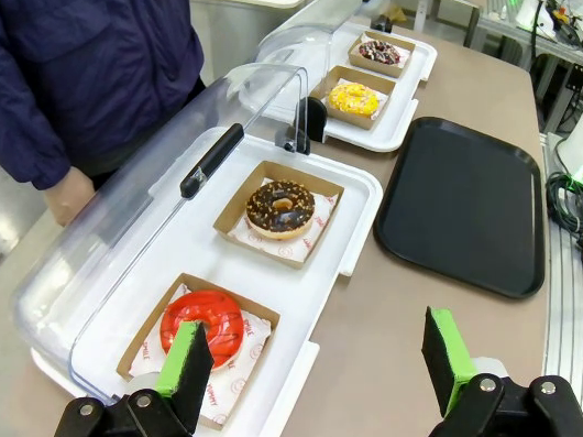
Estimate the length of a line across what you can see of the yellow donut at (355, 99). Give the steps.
Actual size ≈ 9.2 cm
Edges: (329, 93), (378, 102)
Size in the image = √((378 - 329)² + (102 - 93)²) = 50 px
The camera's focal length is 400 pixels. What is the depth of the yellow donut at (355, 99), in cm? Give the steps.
Distance from the camera = focal length · actual size / size in the image = 400 · 9.2 / 50 = 73.6 cm
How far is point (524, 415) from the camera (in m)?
0.083
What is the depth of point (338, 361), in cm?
42.3
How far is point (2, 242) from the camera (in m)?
1.462
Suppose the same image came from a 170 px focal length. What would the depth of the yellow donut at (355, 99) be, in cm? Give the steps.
Distance from the camera = focal length · actual size / size in the image = 170 · 9.2 / 50 = 31.3 cm
